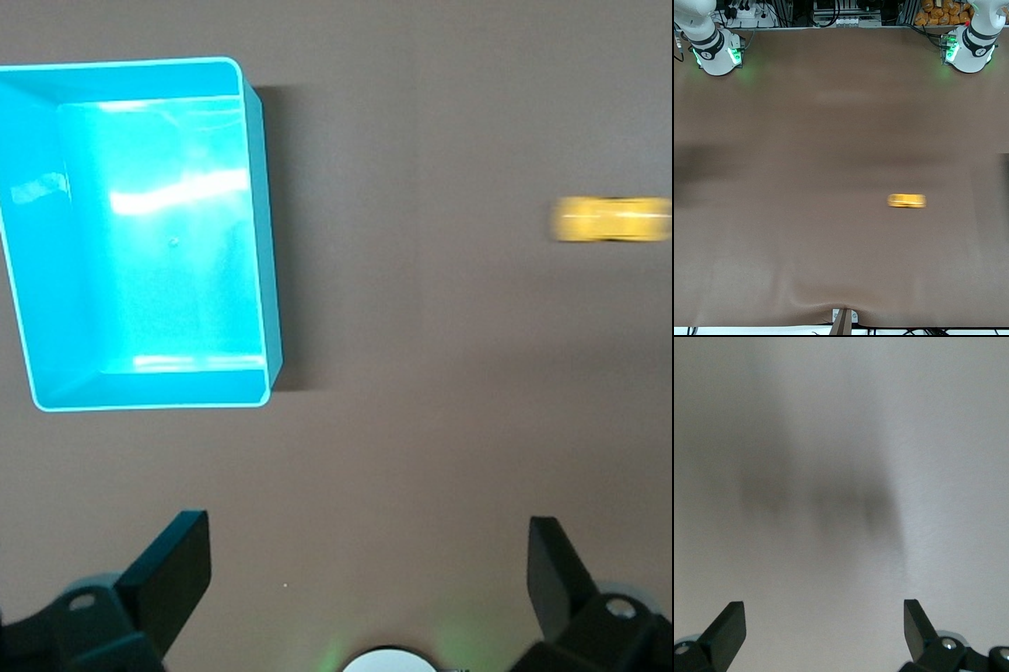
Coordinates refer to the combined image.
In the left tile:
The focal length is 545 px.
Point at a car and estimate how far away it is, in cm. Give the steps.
Location: (616, 218)
Edge pixels: (615, 198), (615, 241)
Apparent size = 241 - 198 = 43 px
True size: about 4.7 cm
Depth = focal length * true size / apparent size = 545 * 4.7 / 43 = 59.6 cm
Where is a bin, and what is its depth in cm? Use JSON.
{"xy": [266, 268], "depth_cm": 56.5}
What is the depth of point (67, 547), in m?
0.690
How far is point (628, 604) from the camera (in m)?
0.104
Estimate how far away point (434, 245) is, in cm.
60.1
